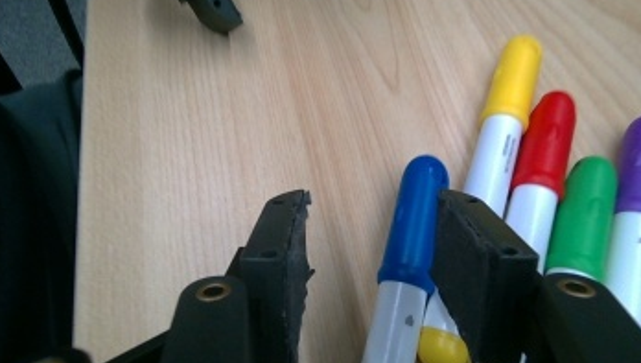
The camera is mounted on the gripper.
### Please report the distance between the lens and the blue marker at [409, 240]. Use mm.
122 millimetres

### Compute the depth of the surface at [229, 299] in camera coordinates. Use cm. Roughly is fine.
6 centimetres

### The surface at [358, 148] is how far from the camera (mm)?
154 millimetres

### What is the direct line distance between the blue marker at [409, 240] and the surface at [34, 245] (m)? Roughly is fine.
0.16 metres

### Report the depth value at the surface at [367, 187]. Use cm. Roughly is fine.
15 centimetres

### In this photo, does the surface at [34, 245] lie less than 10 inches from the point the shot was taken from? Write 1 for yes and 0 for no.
1

